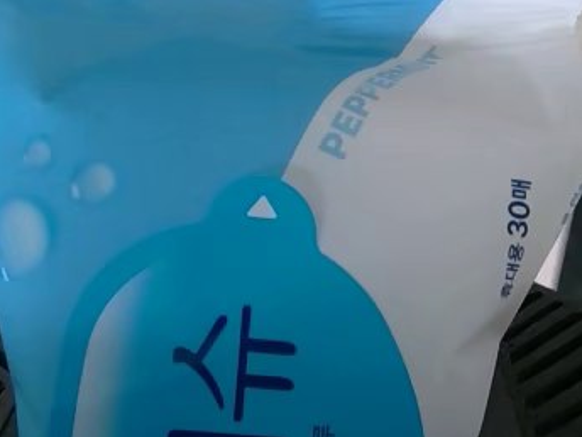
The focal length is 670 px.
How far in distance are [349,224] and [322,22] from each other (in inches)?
1.12

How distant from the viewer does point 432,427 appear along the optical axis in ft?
0.255

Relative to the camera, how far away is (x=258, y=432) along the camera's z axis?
75 mm

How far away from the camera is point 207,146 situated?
75mm

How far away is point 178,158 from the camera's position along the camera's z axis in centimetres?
7.5

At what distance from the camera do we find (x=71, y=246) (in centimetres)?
7.4

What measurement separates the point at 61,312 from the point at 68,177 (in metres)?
0.015

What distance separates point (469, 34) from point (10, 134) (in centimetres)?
5.7

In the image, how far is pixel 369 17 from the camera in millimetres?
87

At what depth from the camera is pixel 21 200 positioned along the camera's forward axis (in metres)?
0.073

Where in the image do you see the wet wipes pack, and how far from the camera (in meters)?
(237, 158), 0.075 meters

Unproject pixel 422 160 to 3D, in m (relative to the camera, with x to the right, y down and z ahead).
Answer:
(0.015, -0.007, 0.077)

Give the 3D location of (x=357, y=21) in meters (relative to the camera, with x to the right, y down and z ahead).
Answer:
(0.009, -0.026, 0.087)

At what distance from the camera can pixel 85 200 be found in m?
0.073
